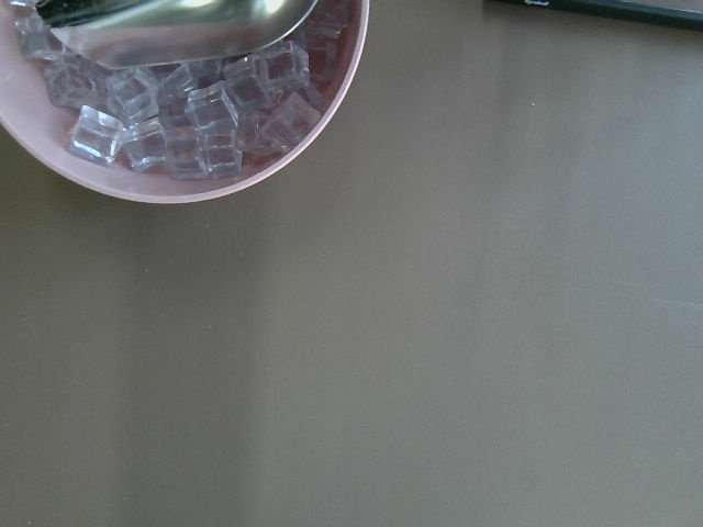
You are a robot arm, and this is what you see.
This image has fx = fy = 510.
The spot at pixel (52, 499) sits 356 mm from the camera.
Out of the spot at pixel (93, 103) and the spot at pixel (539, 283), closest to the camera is the spot at pixel (93, 103).
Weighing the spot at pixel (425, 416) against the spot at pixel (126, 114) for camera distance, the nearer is the spot at pixel (126, 114).
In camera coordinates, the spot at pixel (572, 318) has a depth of 353 mm.
